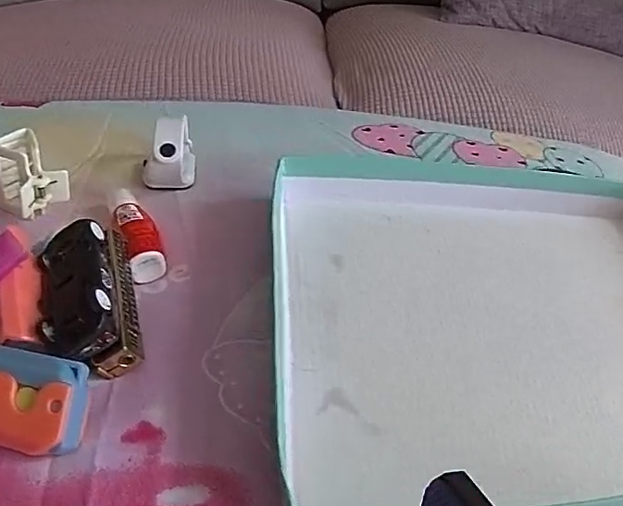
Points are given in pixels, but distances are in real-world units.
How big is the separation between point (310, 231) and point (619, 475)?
0.713 feet

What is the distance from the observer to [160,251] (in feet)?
0.981

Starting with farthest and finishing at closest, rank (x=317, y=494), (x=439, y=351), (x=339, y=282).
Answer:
(x=339, y=282)
(x=439, y=351)
(x=317, y=494)

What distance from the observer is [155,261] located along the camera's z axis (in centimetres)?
29.6

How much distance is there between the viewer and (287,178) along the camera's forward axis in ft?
1.154

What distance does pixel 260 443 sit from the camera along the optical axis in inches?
8.83

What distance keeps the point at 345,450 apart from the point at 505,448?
0.240ft

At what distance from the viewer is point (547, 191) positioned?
37.1 cm

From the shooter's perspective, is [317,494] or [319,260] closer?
[317,494]

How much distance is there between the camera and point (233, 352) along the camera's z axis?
0.261 meters

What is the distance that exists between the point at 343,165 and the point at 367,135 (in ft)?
0.374

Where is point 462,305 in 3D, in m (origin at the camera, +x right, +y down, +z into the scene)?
(0.082, 0.027, 0.298)

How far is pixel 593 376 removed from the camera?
0.265 meters

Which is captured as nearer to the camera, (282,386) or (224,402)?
(282,386)

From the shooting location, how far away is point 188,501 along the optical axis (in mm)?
196

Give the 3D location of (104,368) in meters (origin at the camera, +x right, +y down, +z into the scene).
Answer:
(-0.092, 0.052, 0.238)

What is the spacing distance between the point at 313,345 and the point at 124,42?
20.46 inches

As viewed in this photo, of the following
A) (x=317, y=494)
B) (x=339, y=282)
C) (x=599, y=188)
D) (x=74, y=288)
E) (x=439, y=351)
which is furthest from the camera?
(x=599, y=188)

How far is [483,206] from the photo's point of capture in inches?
14.69

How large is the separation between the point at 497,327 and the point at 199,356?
154 mm

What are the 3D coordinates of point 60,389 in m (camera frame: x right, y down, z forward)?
(-0.095, 0.052, 0.198)

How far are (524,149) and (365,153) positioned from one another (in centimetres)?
15.4

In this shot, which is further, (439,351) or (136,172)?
(136,172)
